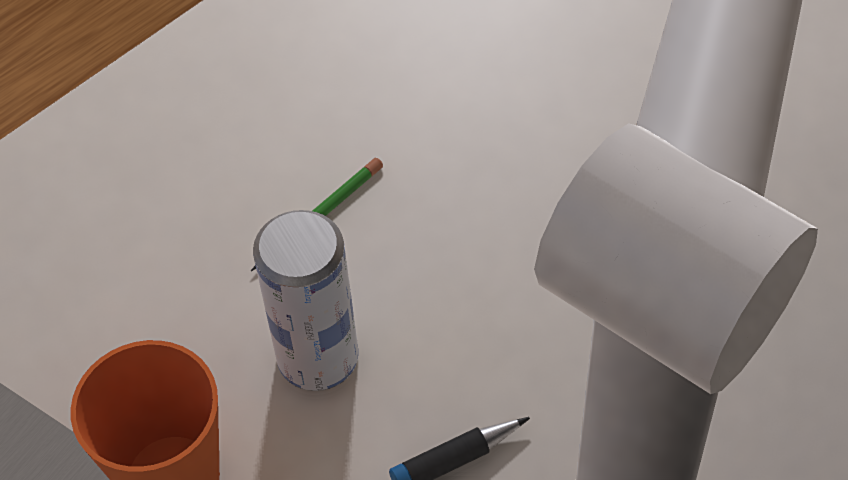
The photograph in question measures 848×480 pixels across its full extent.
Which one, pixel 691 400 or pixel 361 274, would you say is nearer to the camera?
pixel 691 400

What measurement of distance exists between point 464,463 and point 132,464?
0.206 meters

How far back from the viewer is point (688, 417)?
59.9cm

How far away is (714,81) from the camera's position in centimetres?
57.7

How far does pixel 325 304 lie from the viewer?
0.945 metres

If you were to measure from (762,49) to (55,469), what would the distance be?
58.0 cm

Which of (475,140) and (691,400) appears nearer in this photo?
(691,400)

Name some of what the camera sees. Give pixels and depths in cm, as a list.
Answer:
- marker (454, 452): 98.4 cm

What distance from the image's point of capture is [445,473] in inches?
38.87

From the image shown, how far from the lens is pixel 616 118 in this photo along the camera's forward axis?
3.750 feet

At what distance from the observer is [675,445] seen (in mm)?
616

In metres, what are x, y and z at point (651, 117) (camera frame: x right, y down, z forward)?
(0.081, -0.044, 0.576)

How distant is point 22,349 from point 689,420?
57.9cm

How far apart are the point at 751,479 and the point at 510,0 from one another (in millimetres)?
416

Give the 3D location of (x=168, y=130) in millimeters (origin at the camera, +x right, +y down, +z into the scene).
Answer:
(-182, -78, 1150)

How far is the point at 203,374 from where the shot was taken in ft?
3.055

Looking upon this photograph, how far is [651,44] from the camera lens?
1179 millimetres

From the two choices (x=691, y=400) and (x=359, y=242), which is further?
(x=359, y=242)
